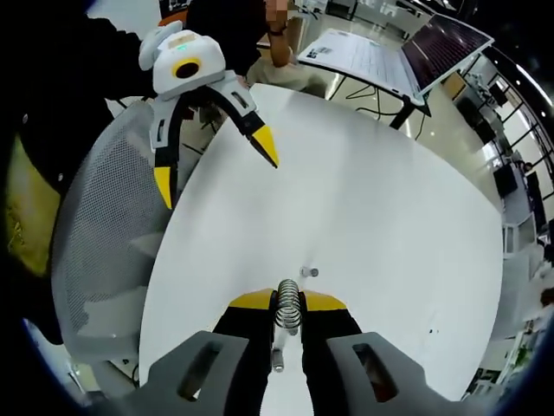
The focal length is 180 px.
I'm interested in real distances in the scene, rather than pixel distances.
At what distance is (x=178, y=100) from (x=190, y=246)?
216mm

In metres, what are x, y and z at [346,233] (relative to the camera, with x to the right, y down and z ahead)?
(0.106, 0.037, 0.299)

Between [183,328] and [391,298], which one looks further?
[391,298]

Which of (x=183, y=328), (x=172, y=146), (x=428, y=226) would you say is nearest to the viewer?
(x=172, y=146)

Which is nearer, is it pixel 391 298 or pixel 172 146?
pixel 172 146

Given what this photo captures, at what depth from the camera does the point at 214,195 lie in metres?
0.298

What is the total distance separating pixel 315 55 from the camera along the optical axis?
0.859 ft

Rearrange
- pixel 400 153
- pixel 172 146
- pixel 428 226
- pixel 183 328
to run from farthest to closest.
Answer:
pixel 400 153 > pixel 428 226 > pixel 183 328 > pixel 172 146

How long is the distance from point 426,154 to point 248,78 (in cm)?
76.7

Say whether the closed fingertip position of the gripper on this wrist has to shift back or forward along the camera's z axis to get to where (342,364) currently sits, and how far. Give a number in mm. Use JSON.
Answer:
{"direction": "back", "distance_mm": 83}

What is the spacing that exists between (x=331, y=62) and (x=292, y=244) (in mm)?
346

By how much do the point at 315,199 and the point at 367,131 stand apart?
0.785 ft

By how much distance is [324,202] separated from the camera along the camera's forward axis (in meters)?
0.312

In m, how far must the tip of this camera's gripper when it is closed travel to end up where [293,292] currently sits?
0.014

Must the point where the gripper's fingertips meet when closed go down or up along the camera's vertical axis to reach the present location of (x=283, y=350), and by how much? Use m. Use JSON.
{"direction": "down", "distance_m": 0.158}

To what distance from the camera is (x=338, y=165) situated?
340 mm

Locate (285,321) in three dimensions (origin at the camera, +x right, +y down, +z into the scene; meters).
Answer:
(0.000, 0.063, 0.091)

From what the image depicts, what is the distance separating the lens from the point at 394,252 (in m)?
0.296

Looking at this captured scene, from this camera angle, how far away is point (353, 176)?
0.336m

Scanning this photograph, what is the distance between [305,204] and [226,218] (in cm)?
13.3

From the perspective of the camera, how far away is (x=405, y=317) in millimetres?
257

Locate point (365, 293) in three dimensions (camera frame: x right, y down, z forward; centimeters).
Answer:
(13.8, 13.9, 26.9)

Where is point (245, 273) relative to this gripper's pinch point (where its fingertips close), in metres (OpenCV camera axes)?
(-0.064, 0.032, 0.138)

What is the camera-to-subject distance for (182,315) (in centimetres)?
22.9

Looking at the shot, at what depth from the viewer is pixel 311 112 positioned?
38.2 centimetres

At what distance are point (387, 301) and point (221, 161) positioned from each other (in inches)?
15.80

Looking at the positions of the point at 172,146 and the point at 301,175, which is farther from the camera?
the point at 301,175
